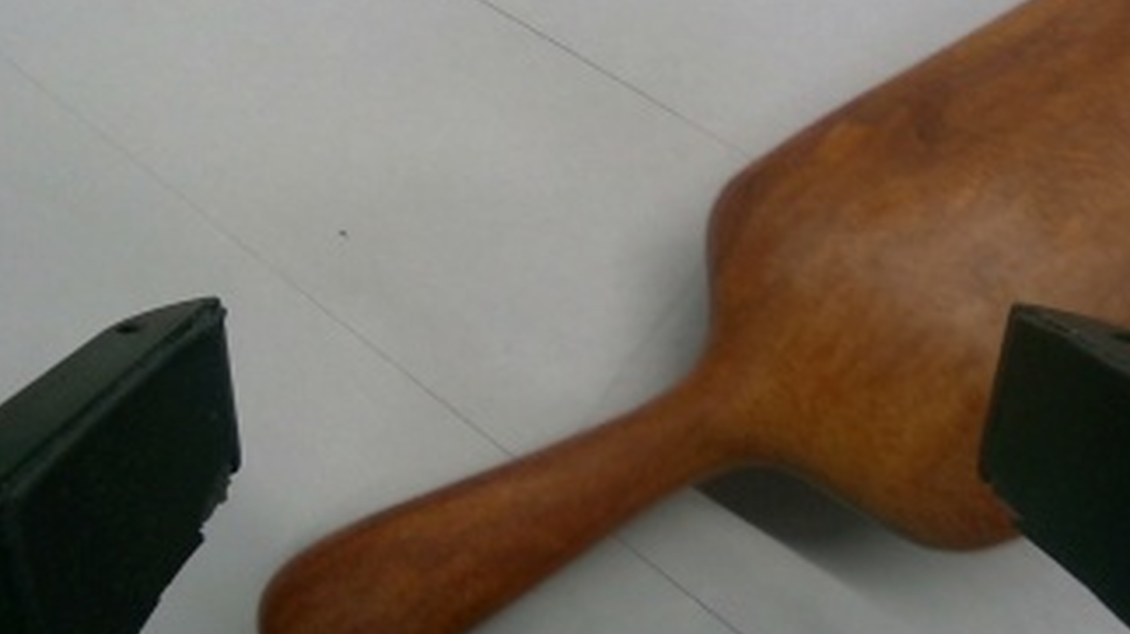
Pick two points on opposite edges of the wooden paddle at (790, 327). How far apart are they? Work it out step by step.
Physical size ~ 6.8 cm
Edges: (720, 197), (900, 530)
Size in the image = sqrt((900 - 720)**2 + (530 - 197)**2) = 379 px
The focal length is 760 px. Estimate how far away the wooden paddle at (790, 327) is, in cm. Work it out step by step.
Depth = focal length * physical size / size in the image = 760 * 6.8 / 379 = 13.6 cm
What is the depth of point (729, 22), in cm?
20.2
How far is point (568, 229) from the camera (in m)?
0.19
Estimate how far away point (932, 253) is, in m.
0.13
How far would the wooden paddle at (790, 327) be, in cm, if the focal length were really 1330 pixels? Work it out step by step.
Depth = focal length * physical size / size in the image = 1330 * 6.8 / 379 = 23.9 cm
